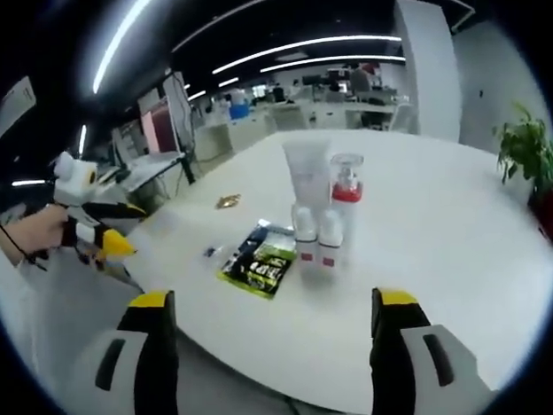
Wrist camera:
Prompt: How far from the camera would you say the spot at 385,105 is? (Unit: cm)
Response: 222.8 centimetres

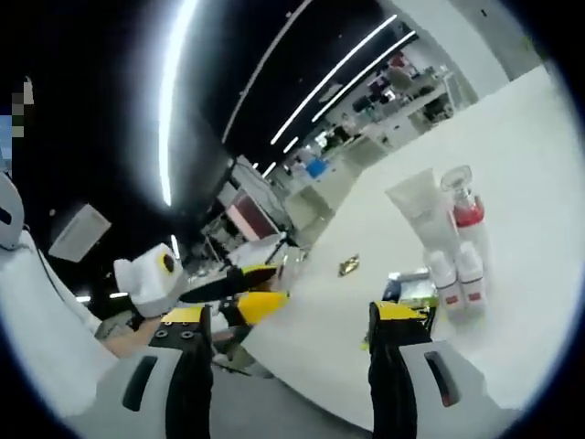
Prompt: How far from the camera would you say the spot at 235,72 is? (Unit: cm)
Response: 217.5 centimetres

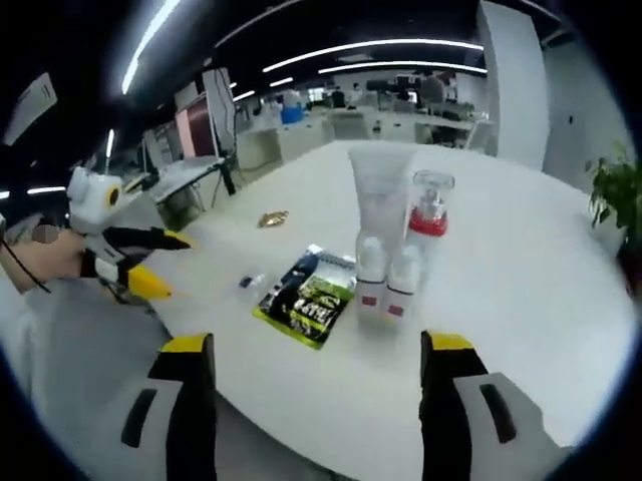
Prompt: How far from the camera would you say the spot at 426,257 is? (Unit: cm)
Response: 18.5 centimetres

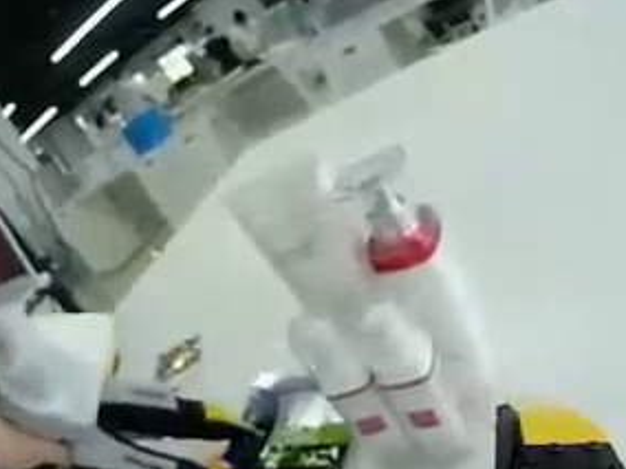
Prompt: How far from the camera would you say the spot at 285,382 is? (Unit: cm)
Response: 39.1 centimetres

